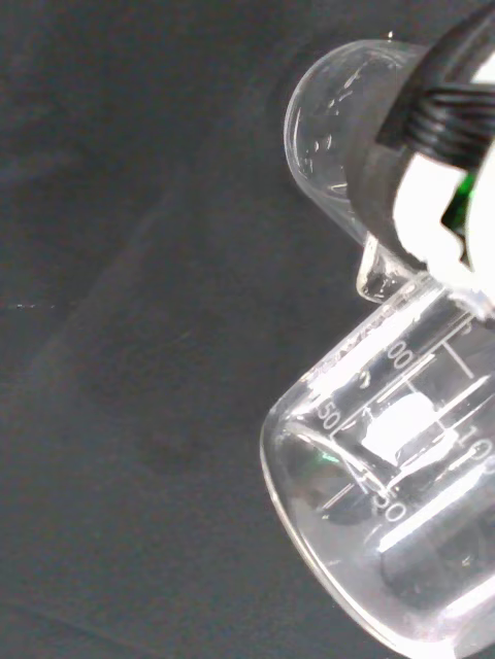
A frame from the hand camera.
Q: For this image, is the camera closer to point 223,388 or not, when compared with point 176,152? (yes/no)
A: No.
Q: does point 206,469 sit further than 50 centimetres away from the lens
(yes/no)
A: No.
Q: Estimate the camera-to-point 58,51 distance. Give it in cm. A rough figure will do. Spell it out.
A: Twenty-two centimetres.
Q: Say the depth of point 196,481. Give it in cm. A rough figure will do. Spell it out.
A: Thirty-two centimetres.
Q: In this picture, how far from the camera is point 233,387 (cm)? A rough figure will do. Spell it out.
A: Thirty centimetres.
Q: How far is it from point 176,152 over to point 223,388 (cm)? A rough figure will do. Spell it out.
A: Eleven centimetres.
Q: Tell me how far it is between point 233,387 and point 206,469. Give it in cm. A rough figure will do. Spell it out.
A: Five centimetres.
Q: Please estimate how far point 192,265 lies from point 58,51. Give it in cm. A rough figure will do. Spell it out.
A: Nine centimetres.
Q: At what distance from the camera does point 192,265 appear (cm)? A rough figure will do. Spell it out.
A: Twenty-seven centimetres.
